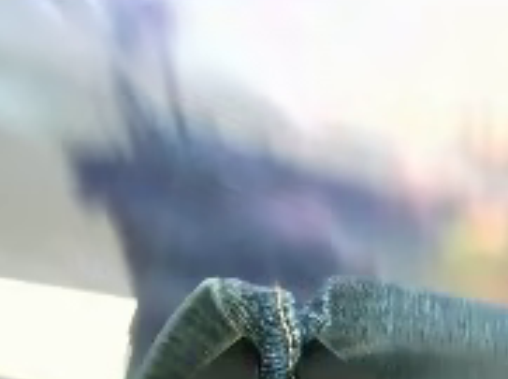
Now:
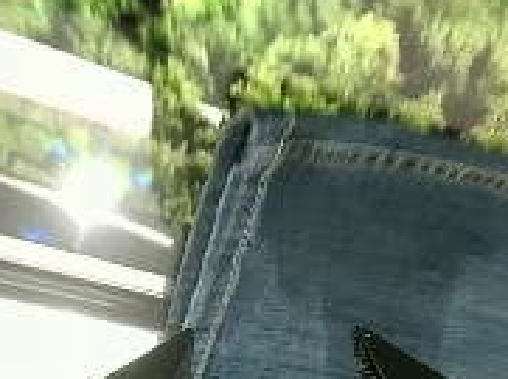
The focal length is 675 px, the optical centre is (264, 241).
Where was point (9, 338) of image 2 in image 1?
out of view
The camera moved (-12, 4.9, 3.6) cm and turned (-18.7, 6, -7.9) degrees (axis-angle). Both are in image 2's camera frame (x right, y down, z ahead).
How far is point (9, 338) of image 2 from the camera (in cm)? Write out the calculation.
Same point in image 1: out of view, so can't triangulate
Estimated depth ~ 33.5 cm
